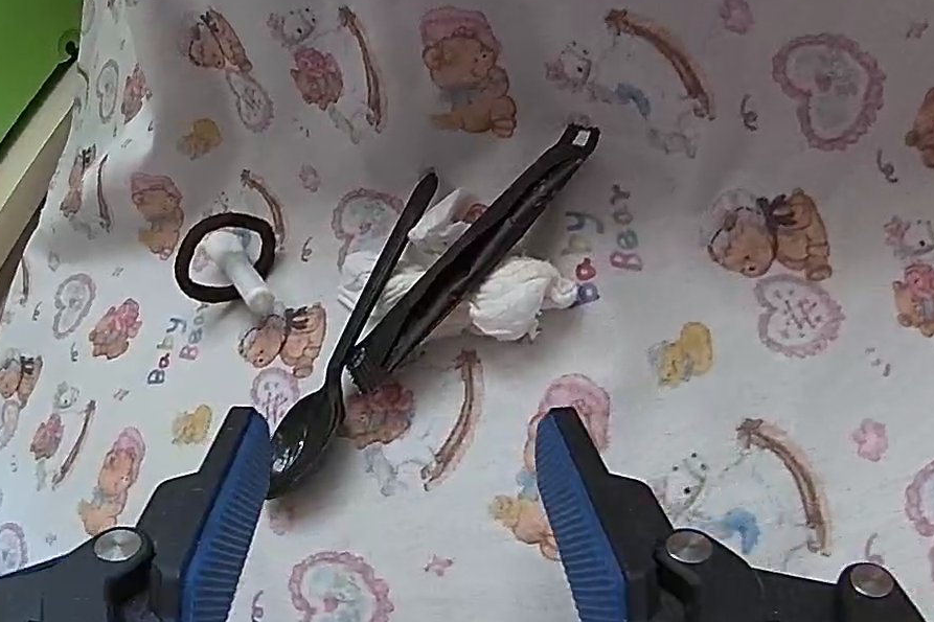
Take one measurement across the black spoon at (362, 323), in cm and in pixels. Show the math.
True size ≈ 11.4 cm
Edges: (272, 497), (437, 181)
Size in pixels = sqrt((437 - 272)^2 + (497 - 181)^2) = 356 px
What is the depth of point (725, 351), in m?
0.150
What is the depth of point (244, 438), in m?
0.104
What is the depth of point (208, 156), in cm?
26.4
